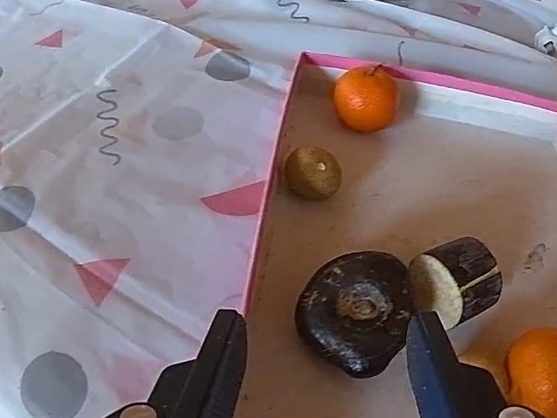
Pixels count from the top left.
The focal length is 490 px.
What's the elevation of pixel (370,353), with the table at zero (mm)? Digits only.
25
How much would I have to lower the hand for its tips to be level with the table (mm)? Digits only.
70
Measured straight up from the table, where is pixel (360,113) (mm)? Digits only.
20
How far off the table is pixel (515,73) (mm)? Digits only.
17
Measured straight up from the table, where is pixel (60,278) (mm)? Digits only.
0
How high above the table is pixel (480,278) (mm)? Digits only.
36
